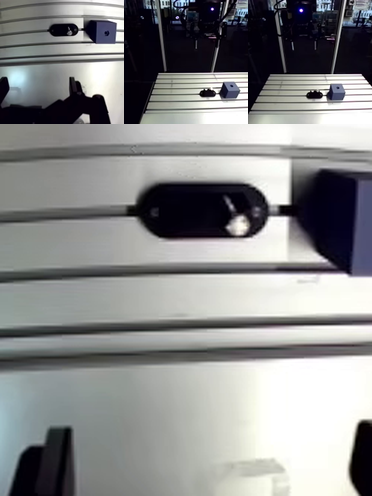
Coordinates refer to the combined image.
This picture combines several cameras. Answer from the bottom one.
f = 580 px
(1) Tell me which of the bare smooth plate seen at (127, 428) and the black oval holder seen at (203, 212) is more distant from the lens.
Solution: The bare smooth plate.
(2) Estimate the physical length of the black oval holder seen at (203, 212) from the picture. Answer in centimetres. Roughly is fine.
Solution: Roughly 11 centimetres.
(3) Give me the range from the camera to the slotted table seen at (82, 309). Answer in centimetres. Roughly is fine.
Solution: Roughly 49 centimetres.
